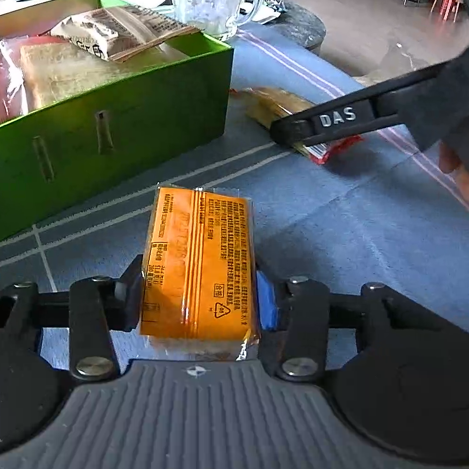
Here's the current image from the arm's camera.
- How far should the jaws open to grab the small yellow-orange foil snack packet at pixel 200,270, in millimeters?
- I'd say 42 millimeters.
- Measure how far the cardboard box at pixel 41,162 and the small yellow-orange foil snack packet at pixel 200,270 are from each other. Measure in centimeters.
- ~10 centimeters
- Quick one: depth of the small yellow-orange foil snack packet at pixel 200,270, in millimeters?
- I'd say 128 millimeters.
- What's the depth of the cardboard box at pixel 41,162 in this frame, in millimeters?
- Its depth is about 167 millimeters.
